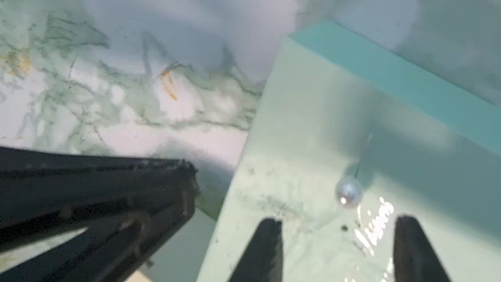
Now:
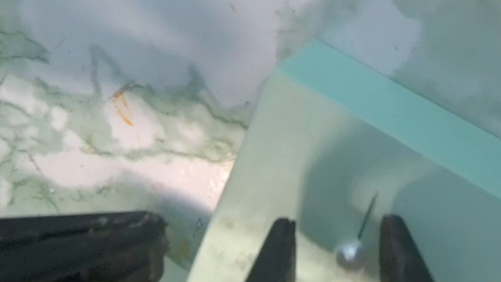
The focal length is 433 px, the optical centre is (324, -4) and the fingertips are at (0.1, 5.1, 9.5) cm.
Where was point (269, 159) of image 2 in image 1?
[283, 115]
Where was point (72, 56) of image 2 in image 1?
[128, 41]
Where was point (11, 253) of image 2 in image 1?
[74, 178]
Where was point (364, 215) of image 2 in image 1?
[363, 162]
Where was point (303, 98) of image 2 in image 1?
[309, 62]
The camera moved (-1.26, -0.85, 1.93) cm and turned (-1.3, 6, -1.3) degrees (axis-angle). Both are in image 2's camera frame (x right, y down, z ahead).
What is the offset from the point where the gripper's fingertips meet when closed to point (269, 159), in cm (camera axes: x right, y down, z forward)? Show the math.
Same point in image 1: (283, 115)
Lens distortion: small
Corrected for the turn = (283, 115) rotated by (1.3, -6, 1.3) degrees = (234, 105)
Shift in y = 105 - 159 = -54 px
Pixels from centre = 105 - (-4) = 109 px
Depth = (focal length * move down - pixels from centre * move ahead) / shift = (433 * (-0.85) - 109 * 1.93) / (-54) = (-368.05 - 210.37) / (-54) = -578.42 / (-54) = 10.7 cm
Right of the camera: about -1.4 cm
Down from the camera: about 3.8 cm
Offset = (right, down, depth) - fingertips = (-1.4, 3.8, 10.7) - (0.1, 5.1, 9.5) = (-1.5, -1.3, 1.2) cm
Is that point where the fingertips would close? no
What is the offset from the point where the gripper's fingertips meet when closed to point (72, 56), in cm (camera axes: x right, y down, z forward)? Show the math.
Same point in image 1: (128, 41)
Lens distortion: small
Corrected for the turn = (128, 41) rotated by (1.3, -6, 1.3) degrees = (70, 28)
Shift in y = 28 - 56 = -28 px
Pixels from centre = 28 - (-4) = 32 px
Depth = (focal length * move down - pixels from centre * move ahead) / shift = (433 * (-0.85) - 32 * 1.93) / (-28) = (-368.05 - 61.76) / (-28) = -429.81 / (-28) = 15.4 cm
Right of the camera = (x - centre x) * depth / focal length = (72 - 324) * 15.4 / 433 = -9.0 cm
Down from the camera = (y - centre y) * depth / focal length = (56 - (-4)) * 15.4 / 433 = 2.1 cm
Offset = (right, down, depth) - fingertips = (-9.0, 2.1, 15.4) - (0.1, 5.1, 9.5) = (-9.1, -3.0, 5.9) cm
Is that point where the fingertips would close? no
